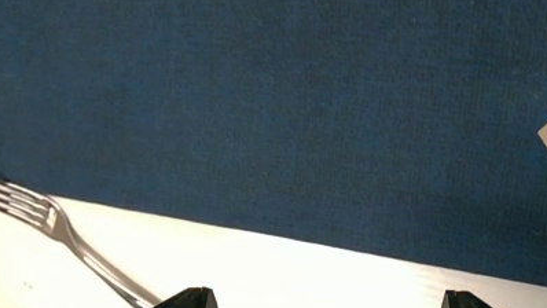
Query: Left or right of the gripper: the fabric at [510, 92]?
a) right b) left
Result: a) right
Query: How far forward until the jaws are level with the fabric at [510, 92]?
a) 0.109 m b) 0.166 m
Result: a) 0.109 m
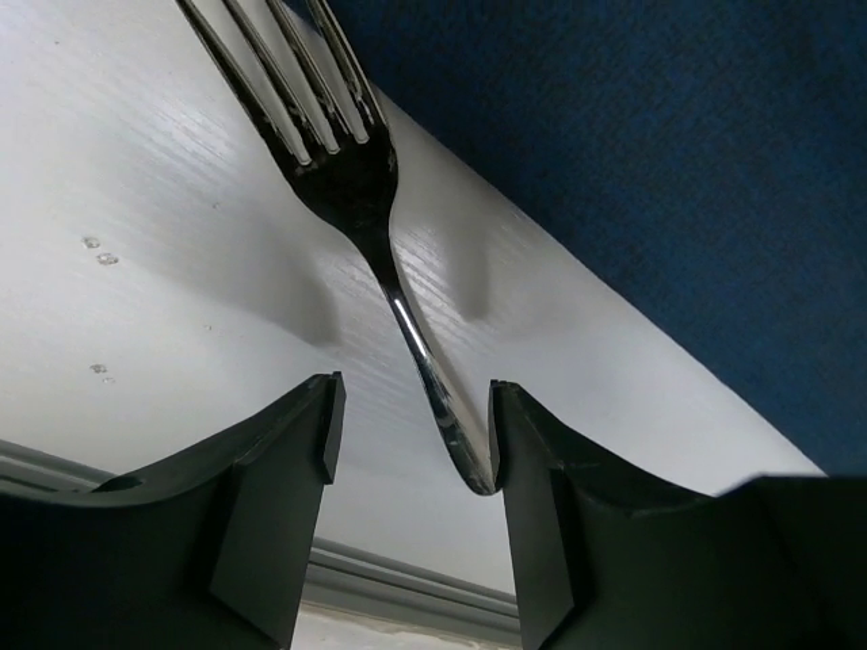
Query: Left or right of the gripper: the blue cloth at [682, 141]?
a) left b) right
Result: b) right
Query: How far forward until the jaws are level with the blue cloth?
a) 0.019 m b) 0.011 m c) 0.006 m d) 0.034 m
Result: d) 0.034 m
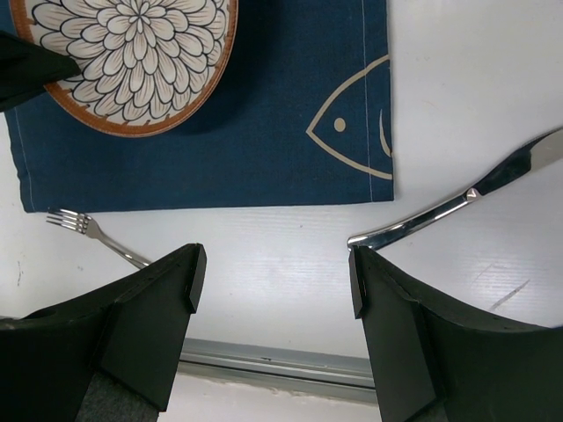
Query: Left or right of the gripper: the plate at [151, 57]?
a) right b) left
Result: b) left
Query: How far forward until the jaws are level with the silver knife?
a) 0.524 m b) 0.246 m c) 1.113 m d) 0.116 m
Result: d) 0.116 m
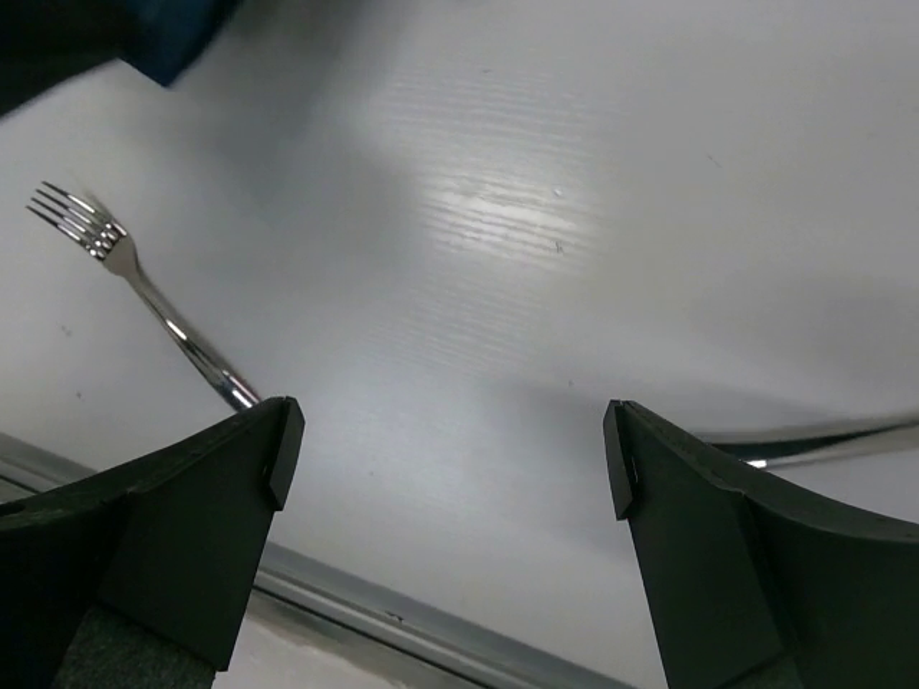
Query: Left or right of the gripper: the fork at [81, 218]?
a) right b) left
Result: b) left
Query: How far forward until the jaws are level with the fork?
a) 0.183 m b) 0.125 m c) 0.086 m
Result: a) 0.183 m
